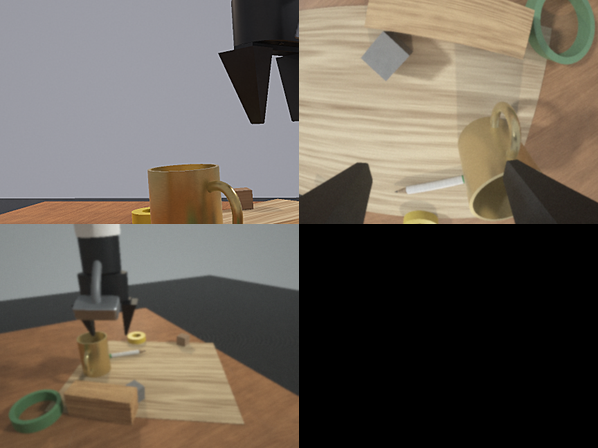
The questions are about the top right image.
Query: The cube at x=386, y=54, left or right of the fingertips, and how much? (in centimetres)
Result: It's 4.4 centimetres to the left.
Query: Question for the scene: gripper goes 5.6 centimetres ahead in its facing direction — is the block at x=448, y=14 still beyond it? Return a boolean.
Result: True
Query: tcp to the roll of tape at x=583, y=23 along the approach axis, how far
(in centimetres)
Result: Roughly 12.6 centimetres ahead of the tips.
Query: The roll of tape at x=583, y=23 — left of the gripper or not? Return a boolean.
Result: False
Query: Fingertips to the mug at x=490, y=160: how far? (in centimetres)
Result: Approximately 8.6 centimetres.
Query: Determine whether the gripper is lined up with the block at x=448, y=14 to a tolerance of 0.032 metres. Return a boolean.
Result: False
